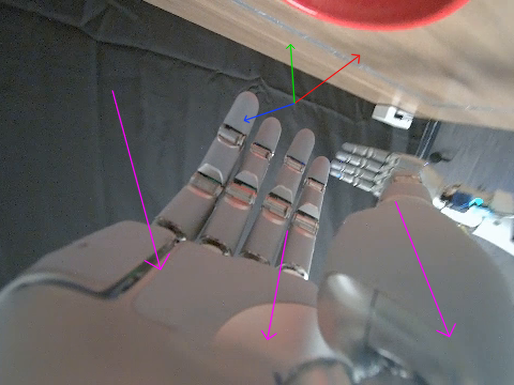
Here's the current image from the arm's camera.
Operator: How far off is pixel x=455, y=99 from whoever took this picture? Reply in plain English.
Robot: Somewhere near 20.4 inches.
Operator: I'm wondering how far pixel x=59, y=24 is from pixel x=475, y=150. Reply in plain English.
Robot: Approximately 88.1 inches.
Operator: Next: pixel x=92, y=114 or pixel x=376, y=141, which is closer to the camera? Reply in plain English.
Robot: Pixel x=92, y=114, by the look of it.
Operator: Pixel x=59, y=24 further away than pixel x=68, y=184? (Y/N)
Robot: N
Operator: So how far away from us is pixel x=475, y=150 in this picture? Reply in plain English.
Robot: Estimated at 61.8 inches.
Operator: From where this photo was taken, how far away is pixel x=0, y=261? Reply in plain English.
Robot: Looks like 28.1 inches.
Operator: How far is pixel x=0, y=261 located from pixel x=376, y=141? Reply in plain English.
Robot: Close to 48.9 inches.
